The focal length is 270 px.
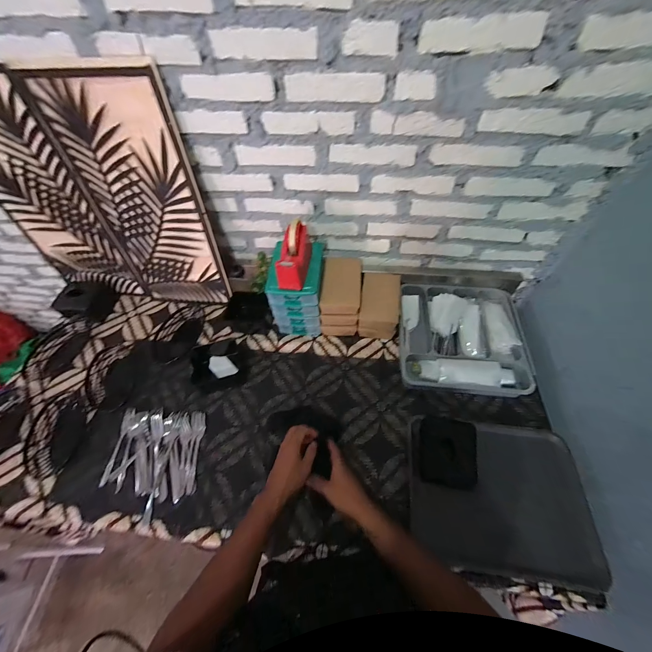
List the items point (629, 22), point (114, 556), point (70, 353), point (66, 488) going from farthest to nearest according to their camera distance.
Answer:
1. point (114, 556)
2. point (70, 353)
3. point (66, 488)
4. point (629, 22)

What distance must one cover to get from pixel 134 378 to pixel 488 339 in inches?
40.05

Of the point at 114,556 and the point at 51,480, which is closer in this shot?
the point at 51,480

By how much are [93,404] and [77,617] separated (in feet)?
4.127

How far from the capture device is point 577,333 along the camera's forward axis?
0.731 metres

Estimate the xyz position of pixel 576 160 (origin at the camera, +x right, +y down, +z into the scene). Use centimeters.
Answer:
(54.0, -35.6, 59.2)

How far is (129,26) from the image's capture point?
1.597 ft

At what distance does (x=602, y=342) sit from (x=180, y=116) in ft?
3.566

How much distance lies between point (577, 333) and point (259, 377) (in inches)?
34.23

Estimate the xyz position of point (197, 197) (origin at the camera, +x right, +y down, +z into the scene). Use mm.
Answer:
(-327, -327, 698)

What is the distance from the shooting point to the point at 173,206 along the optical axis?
727mm

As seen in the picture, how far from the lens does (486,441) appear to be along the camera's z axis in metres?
0.658

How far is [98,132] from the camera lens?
2.033 feet

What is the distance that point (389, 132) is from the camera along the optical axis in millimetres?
583

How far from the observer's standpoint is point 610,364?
2.067ft

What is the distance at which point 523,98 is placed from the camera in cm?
51.3

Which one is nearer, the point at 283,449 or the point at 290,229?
the point at 283,449

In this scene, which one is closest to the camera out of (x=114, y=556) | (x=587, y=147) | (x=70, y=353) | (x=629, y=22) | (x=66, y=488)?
(x=629, y=22)

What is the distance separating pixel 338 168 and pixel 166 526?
2.961 ft

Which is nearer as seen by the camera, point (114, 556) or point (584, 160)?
point (584, 160)

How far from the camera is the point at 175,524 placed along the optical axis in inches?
23.81

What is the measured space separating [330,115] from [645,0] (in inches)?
19.40

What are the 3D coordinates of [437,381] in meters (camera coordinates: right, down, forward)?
(0.297, 0.148, 0.729)
